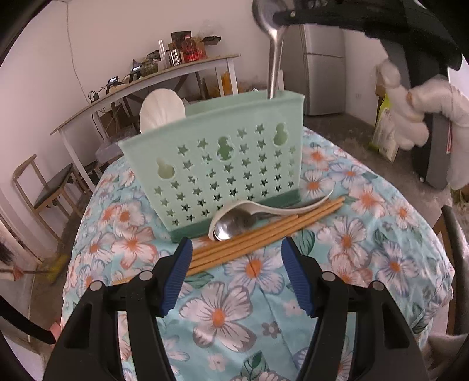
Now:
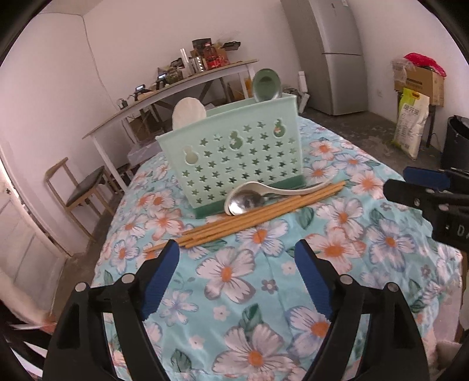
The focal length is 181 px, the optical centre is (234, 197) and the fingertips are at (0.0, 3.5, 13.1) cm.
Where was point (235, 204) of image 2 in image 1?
[222, 228]
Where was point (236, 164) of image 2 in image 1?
[223, 179]
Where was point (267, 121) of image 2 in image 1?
[266, 125]
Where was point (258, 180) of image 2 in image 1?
[248, 197]
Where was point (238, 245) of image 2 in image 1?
[228, 280]
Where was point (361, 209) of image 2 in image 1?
[364, 230]
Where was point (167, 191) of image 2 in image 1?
[135, 204]
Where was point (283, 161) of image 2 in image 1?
[279, 174]
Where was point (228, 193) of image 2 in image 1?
[213, 214]
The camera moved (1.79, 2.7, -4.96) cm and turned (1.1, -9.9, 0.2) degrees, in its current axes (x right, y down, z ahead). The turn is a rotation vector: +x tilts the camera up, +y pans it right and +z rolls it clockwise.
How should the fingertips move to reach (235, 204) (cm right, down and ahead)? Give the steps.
Match in image 1: (222, 228)
Lens distortion: small
With the camera's turn undone = (222, 228) rotated by (-1.1, 9.9, -0.2) degrees = (253, 232)
Parallax in y = 232 − 204 = 28 px
Pixels from centre = 232 − 197 = 35 px
Depth = (focal length × move down − pixels from centre × move ahead) / parallax = (181 × 2.7 − 35 × (-4.96)) / 28 = (488.7 − (-173.6)) / 28 = 662.3 / 28 = 23.7 cm
Right of the camera = (x − centre x) × depth / focal length = (235 − 234) × 23.7 / 181 = 0.1 cm
Down from the camera = (y − centre y) × depth / focal length = (204 − 197) × 23.7 / 181 = 0.9 cm
From the fingertips = (right, down, depth) − fingertips = (0.1, 0.9, 23.7) − (0.0, 3.5, 13.1) = (0.1, -2.6, 10.6) cm
Is that point where the fingertips would close? no
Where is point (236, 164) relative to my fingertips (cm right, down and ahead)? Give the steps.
Match in image 1: (223, 179)
Lens distortion: small
With the camera's turn undone = (223, 179) rotated by (-1.1, 9.9, -0.2) degrees = (254, 182)
Parallax in x = 254 − 236 = 18 px
Pixels from centre = 254 − 234 = 20 px
Depth = (focal length × move right − pixels from centre × move ahead) / parallax = (181 × 1.79 − 20 × (-4.96)) / 18 = (323.99 − (-99.2)) / 18 = 423.19 / 18 = 23.5 cm
Right of the camera = (x − centre x) × depth / focal length = (236 − 234) × 23.5 / 181 = 0.3 cm
Down from the camera = (y − centre y) × depth / focal length = (164 − 197) × 23.5 / 181 = -4.3 cm
From the fingertips = (right, down, depth) − fingertips = (0.3, -4.3, 23.5) − (0.0, 3.5, 13.1) = (0.3, -7.8, 10.4) cm
Is that point where the fingertips would close? no
